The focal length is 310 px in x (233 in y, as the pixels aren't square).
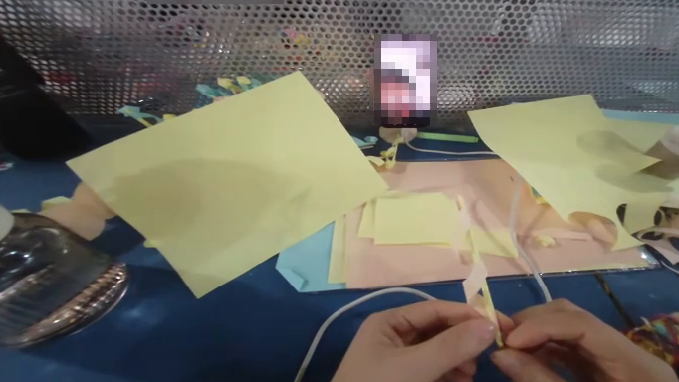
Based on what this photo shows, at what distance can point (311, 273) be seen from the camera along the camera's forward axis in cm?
31.6

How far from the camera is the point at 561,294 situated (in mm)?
267

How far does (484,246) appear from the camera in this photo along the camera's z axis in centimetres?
31.0

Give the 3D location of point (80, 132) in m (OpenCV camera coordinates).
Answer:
(-0.371, -0.123, 0.544)

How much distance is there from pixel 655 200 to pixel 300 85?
427 millimetres

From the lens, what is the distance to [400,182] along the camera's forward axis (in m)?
0.398

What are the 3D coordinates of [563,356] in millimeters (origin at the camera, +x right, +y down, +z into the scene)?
(141, 138, 191)

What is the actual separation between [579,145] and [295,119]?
39.0 cm

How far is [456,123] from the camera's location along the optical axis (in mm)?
480

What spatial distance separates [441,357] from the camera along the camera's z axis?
170 millimetres

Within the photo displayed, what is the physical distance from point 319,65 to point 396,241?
0.392 meters

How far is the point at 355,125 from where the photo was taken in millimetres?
515

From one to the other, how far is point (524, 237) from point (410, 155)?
20.8 centimetres

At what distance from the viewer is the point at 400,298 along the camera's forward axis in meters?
0.269

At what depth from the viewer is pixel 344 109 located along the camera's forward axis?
0.506 meters

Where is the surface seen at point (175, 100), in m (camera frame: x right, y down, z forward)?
(-0.287, -0.224, 0.618)

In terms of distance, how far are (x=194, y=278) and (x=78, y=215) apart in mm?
153
